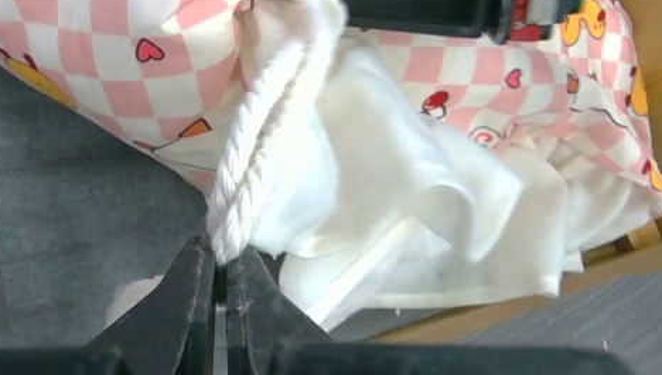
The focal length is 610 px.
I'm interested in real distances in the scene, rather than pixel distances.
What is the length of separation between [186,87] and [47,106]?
5.26 inches

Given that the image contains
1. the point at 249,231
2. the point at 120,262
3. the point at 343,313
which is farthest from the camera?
the point at 120,262

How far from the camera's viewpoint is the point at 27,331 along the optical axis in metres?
0.25

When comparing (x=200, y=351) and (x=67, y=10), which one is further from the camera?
(x=67, y=10)

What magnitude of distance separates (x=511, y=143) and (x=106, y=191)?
19.6cm

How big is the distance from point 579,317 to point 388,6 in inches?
15.06

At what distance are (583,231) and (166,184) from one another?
219 millimetres

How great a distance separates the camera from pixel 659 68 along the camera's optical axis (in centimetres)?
42.7

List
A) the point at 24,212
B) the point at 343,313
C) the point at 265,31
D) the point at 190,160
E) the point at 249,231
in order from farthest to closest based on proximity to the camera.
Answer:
1. the point at 24,212
2. the point at 343,313
3. the point at 190,160
4. the point at 265,31
5. the point at 249,231

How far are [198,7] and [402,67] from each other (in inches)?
3.90

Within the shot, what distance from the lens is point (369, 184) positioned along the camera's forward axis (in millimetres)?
190

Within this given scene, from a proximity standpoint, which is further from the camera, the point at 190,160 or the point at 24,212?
the point at 24,212

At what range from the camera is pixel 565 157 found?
13.52 inches

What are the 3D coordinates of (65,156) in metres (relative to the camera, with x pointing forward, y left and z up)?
(0.280, 0.128, 0.015)

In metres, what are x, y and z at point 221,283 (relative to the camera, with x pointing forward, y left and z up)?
(0.113, 0.021, -0.018)

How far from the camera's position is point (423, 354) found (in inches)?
1.40

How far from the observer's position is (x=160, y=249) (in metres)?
0.30

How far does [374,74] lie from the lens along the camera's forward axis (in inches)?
7.48

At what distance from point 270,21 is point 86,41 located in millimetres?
59

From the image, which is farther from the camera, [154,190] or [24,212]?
[154,190]

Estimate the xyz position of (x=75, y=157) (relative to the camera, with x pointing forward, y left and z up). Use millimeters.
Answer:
(283, 124, 14)

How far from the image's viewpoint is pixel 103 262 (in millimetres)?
278

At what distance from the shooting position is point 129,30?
17.4cm
